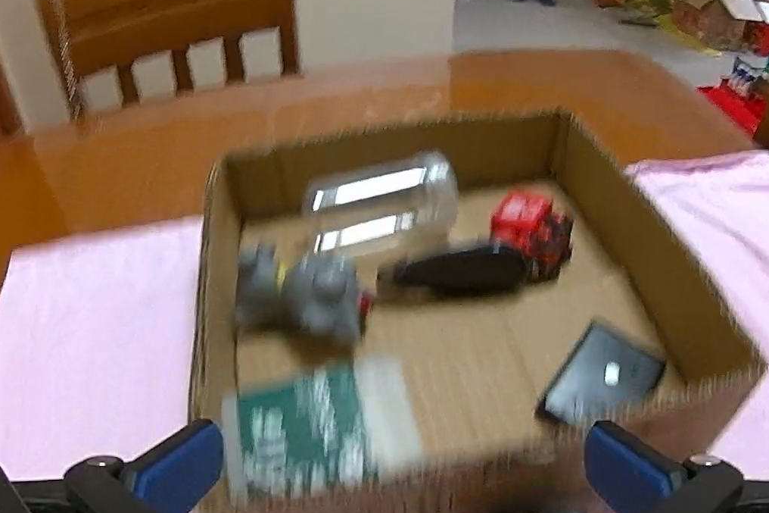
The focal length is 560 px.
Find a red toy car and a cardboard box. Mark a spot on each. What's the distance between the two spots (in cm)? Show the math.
Red toy car: pixel (525, 222), depth: about 33.8 cm
Cardboard box: pixel (479, 362), depth: about 30.2 cm
Gap in the image plane: about 8.7 cm
Depth gap = 33.8 - 30.2 = 3.6 cm
Distance = sqrt(gap in the image plane^2 + depth gap^2) = sqrt(8.7^2 + 3.6^2) = 9.4 cm
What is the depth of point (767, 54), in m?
2.581
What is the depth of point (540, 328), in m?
0.316
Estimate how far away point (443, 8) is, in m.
1.987
